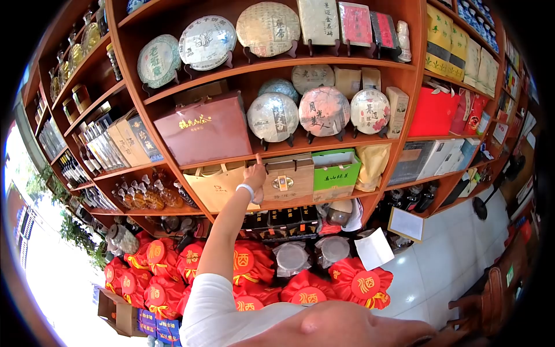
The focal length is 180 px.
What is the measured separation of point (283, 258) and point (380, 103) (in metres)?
1.00

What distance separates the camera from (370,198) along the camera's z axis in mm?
961

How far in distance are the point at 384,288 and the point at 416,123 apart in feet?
3.05

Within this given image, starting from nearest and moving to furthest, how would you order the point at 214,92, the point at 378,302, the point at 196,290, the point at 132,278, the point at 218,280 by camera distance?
the point at 196,290 < the point at 218,280 < the point at 214,92 < the point at 378,302 < the point at 132,278

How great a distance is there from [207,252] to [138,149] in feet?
1.94

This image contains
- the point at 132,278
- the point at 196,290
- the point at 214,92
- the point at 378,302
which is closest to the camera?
the point at 196,290

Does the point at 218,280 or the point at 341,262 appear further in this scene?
the point at 341,262

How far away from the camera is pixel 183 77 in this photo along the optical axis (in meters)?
0.45

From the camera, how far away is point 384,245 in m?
0.90

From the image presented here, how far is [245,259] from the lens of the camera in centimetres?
101.6

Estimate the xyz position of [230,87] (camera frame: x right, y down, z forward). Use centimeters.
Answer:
(-17.3, -32.6, 60.8)

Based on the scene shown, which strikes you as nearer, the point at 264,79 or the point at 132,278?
the point at 264,79

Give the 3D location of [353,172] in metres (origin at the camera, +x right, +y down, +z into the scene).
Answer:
(0.343, -0.005, 0.730)

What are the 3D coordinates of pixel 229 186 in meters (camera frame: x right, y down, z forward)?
(-0.198, 0.056, 0.734)

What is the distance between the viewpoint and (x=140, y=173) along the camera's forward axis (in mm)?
931

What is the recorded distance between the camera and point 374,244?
97.5 cm

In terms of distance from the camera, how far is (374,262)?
892 millimetres

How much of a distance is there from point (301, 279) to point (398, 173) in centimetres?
81.4

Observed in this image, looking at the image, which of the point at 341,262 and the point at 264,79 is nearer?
the point at 264,79

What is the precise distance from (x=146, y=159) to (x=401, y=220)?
5.246ft

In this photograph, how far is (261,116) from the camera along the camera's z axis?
1.919 ft

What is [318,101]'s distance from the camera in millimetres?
551

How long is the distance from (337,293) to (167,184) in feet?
4.21
